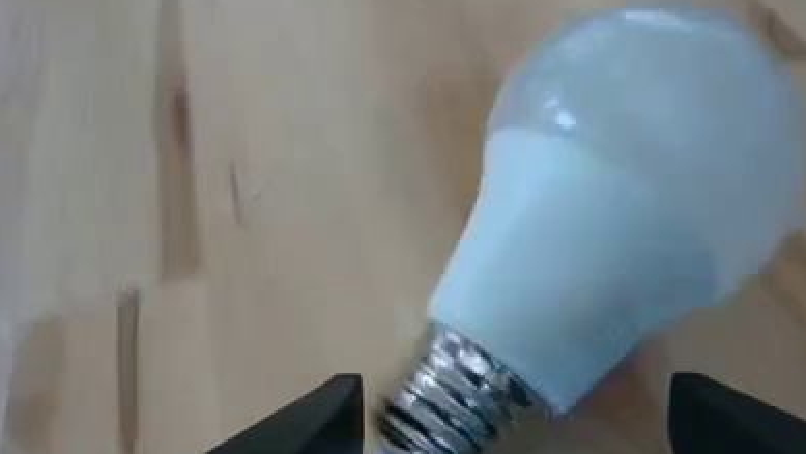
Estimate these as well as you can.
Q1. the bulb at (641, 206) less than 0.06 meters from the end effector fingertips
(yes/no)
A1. yes

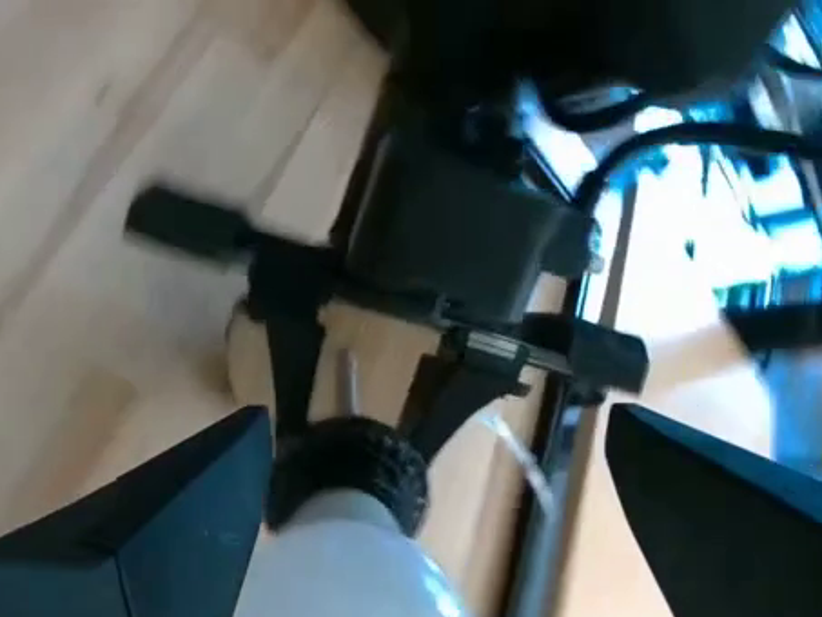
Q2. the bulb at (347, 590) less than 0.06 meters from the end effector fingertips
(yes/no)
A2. yes

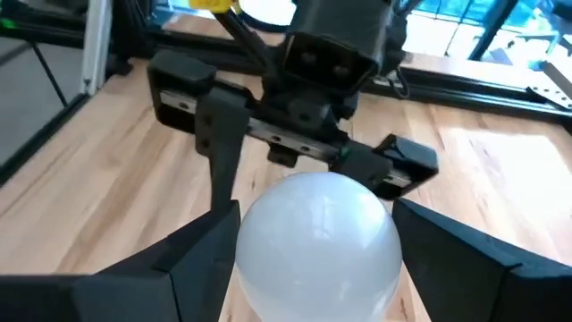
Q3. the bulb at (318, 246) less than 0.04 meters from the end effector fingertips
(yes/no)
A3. yes

